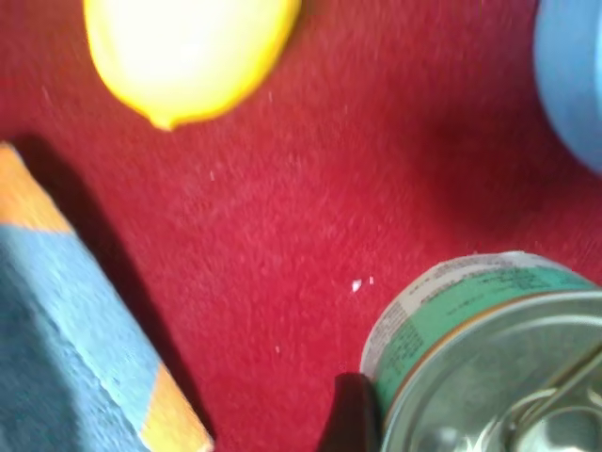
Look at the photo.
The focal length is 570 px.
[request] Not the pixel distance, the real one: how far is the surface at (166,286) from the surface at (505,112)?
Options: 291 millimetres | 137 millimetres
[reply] 137 millimetres
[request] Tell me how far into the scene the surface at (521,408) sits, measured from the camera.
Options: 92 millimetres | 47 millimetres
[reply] 92 millimetres
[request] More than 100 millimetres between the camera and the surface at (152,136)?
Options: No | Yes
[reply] Yes
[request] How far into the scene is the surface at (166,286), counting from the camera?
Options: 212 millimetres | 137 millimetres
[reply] 212 millimetres
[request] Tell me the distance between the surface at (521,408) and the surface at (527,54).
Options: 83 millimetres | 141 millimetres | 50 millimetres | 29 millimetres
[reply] 141 millimetres
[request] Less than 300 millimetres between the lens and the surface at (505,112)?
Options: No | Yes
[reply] Yes
